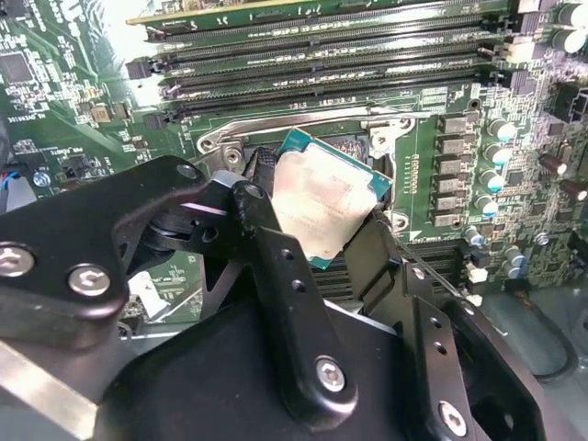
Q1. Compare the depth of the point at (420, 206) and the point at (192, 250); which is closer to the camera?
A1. The point at (192, 250)

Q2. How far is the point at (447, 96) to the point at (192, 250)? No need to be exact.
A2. 13 centimeters

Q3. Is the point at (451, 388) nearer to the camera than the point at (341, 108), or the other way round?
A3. The point at (451, 388)

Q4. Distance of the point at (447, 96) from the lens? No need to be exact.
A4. 16 centimeters

